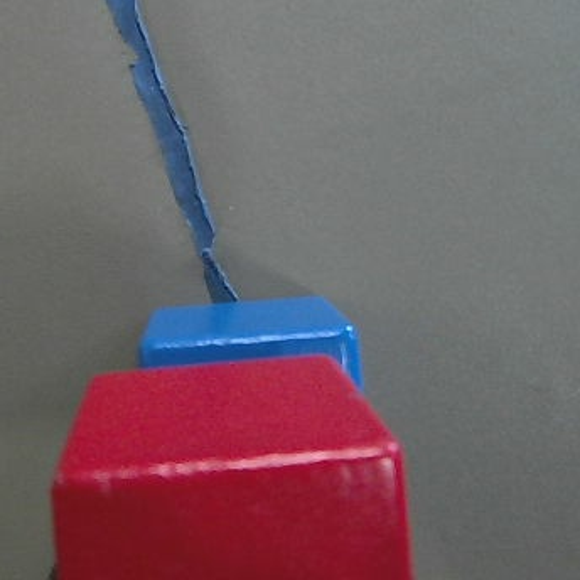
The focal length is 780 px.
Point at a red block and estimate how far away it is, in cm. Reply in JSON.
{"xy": [248, 469], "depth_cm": 11.7}
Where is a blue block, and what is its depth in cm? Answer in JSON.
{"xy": [233, 331], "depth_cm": 18.5}
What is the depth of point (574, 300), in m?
0.22
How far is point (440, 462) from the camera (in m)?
0.22
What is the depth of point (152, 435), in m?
0.13
